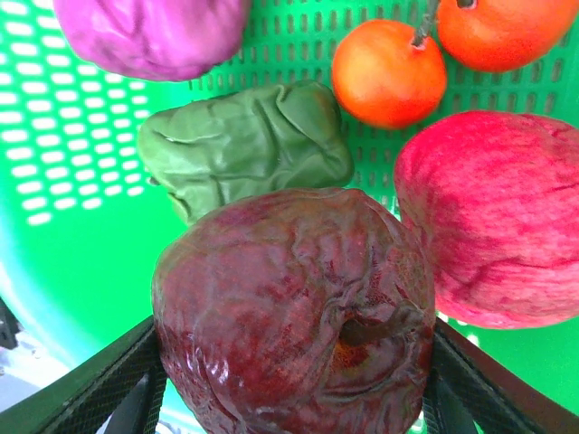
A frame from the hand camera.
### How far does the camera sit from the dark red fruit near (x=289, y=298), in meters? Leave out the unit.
0.073

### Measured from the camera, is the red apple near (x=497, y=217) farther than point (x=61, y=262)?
no

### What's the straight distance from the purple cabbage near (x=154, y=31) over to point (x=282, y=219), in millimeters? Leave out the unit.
85

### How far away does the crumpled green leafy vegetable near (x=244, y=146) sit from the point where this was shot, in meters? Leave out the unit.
0.126

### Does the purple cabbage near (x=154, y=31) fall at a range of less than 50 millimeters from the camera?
no

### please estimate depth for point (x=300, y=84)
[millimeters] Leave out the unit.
131

